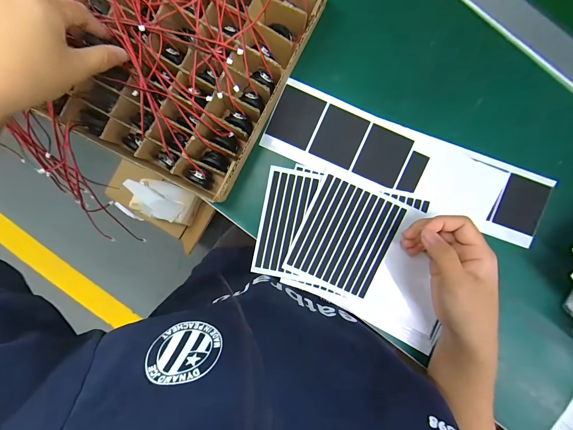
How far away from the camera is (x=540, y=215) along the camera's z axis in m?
0.304

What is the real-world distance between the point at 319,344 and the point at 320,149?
199mm

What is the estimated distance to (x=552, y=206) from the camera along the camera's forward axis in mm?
298

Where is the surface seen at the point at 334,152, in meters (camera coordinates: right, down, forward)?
(0.054, -0.071, 0.304)

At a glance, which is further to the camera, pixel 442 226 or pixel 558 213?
pixel 558 213

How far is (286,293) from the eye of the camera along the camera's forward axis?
0.286 meters

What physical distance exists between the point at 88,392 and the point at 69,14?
25.9 cm

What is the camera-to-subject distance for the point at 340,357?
0.753 feet

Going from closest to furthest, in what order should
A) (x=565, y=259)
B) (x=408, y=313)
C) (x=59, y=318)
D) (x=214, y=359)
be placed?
(x=214, y=359)
(x=59, y=318)
(x=565, y=259)
(x=408, y=313)

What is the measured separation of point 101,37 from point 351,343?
36.0cm

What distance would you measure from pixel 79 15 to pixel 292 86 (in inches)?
7.59

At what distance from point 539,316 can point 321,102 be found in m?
0.358

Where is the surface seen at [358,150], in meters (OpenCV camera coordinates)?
(0.081, -0.072, 0.303)

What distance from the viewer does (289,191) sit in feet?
1.008

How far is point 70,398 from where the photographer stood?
0.501 feet

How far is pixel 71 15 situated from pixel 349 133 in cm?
26.0

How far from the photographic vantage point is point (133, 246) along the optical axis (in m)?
0.858

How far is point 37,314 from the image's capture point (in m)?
0.237

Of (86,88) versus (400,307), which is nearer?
(86,88)

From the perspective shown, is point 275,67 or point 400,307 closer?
point 275,67

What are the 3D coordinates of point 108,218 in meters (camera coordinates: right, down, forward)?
(-0.528, 0.011, 0.799)

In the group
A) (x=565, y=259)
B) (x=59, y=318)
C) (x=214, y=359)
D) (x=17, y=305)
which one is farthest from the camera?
(x=565, y=259)

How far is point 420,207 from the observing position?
30.0cm
